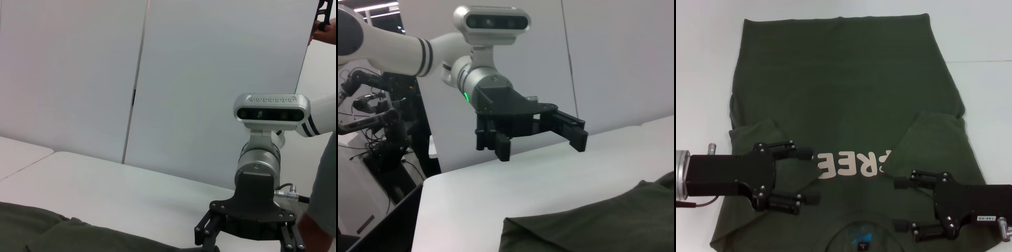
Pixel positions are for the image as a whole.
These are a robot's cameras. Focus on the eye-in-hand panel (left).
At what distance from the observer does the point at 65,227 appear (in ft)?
1.580

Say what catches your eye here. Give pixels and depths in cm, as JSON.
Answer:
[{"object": "shirt", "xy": [42, 231], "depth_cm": 48.3}]

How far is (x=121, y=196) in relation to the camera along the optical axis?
65.9cm

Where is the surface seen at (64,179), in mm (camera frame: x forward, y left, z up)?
(693, 215, -111)

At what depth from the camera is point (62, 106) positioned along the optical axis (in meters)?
0.846

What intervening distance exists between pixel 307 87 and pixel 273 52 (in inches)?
48.49

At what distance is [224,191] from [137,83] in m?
0.344

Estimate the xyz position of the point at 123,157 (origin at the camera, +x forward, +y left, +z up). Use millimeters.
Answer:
(845, 108, -78)

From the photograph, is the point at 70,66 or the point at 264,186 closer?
the point at 264,186

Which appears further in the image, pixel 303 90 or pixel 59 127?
pixel 303 90

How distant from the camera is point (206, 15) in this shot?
0.747 metres

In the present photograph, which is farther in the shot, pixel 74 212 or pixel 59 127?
pixel 59 127

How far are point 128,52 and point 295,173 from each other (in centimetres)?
217.8

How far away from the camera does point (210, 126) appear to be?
0.799 meters

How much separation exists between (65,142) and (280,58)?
0.582m

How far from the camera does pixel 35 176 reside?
68.2cm

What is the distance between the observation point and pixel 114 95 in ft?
2.682

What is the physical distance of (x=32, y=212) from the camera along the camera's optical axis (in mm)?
521
